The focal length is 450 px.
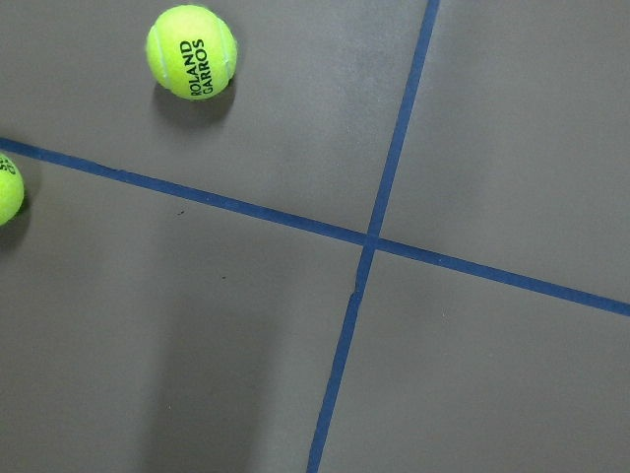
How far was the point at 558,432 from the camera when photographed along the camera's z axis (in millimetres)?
363

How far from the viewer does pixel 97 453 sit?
1.195 feet

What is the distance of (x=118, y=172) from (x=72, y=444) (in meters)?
0.224

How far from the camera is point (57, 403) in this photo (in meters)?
0.368

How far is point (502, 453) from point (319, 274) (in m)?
0.204

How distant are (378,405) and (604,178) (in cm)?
26.6

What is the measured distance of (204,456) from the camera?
364 mm

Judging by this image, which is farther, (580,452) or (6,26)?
(6,26)

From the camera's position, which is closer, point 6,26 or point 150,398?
point 150,398

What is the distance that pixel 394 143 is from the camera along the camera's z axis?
1.256 ft

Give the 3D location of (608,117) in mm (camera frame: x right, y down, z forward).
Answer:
(248, -99, 384)

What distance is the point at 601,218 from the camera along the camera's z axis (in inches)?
14.86

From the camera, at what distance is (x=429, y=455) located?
363 mm

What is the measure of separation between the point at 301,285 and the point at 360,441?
0.437 feet

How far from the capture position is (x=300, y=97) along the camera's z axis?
1.268ft

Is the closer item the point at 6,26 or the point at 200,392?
the point at 200,392

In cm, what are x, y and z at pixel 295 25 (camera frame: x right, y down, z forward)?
(-1.8, -18.0, 39.1)

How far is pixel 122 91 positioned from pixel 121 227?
4.59 inches

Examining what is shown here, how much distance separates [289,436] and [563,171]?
12.32 inches

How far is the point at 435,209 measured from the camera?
37.9 cm

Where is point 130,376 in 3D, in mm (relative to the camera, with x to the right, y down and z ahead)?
(-151, 115, 369)
